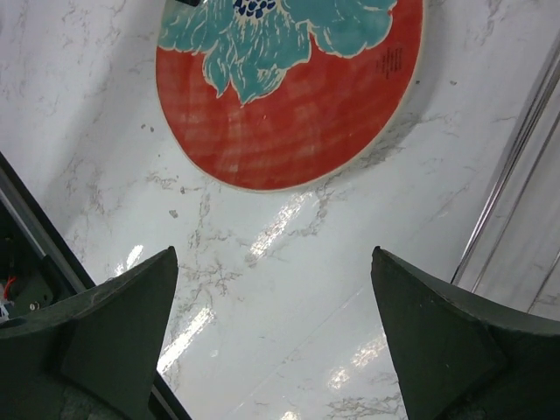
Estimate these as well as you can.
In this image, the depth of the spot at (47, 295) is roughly 40 cm.
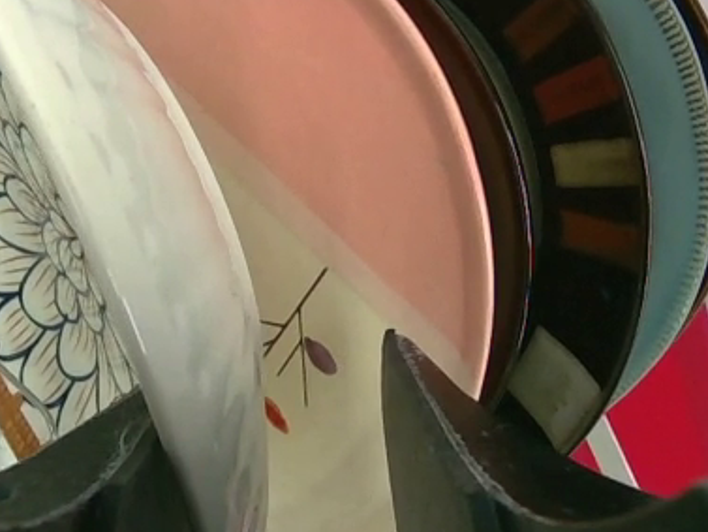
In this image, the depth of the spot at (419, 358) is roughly 13 cm.
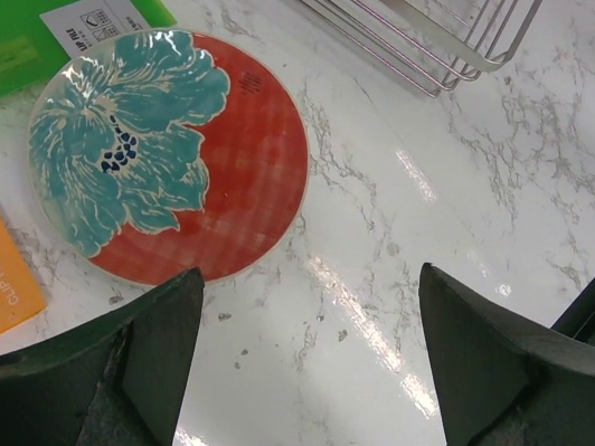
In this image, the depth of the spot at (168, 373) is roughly 11 cm.
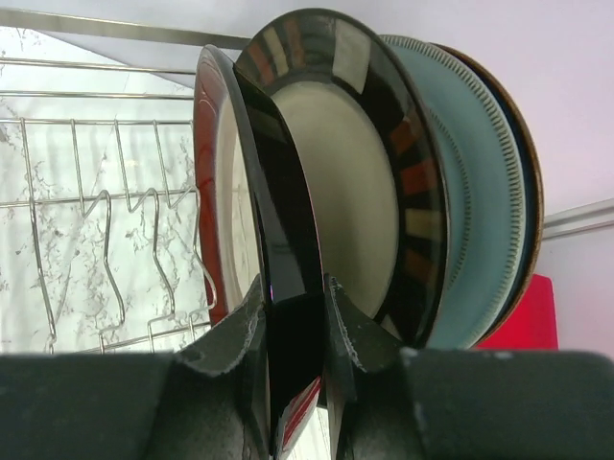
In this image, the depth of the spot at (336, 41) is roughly 18 cm.
